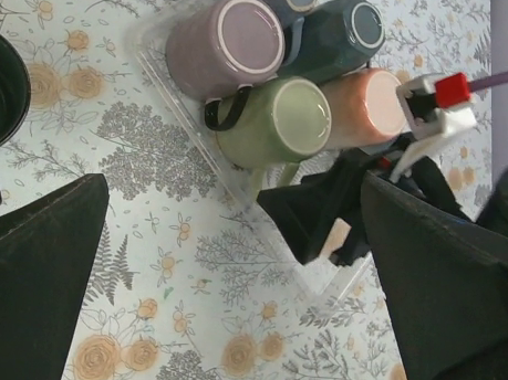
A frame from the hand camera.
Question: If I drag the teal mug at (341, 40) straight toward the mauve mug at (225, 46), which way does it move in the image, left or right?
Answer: left

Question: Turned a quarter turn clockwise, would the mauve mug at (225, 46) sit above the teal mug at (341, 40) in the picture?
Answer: yes

